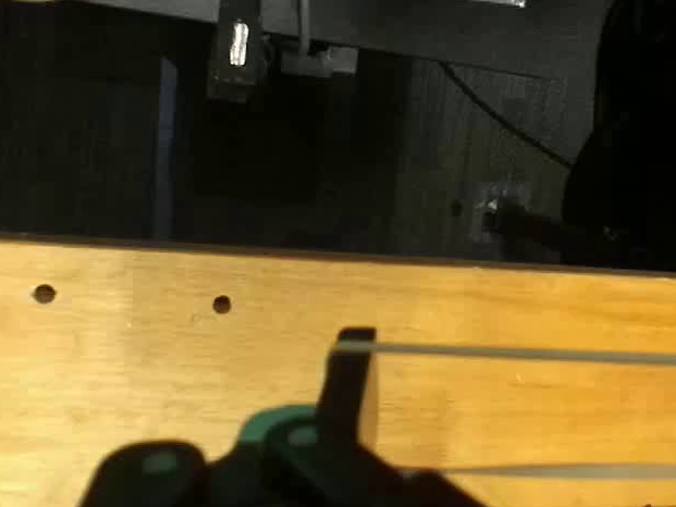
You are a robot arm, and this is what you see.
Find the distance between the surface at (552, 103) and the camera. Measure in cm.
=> around 137.9 cm
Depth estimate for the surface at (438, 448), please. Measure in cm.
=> around 44.6 cm
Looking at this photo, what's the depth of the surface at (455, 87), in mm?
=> around 1347 mm
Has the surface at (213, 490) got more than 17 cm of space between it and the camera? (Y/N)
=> N
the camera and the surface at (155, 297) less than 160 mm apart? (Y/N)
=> N
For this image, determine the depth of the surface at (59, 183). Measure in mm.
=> around 1289 mm
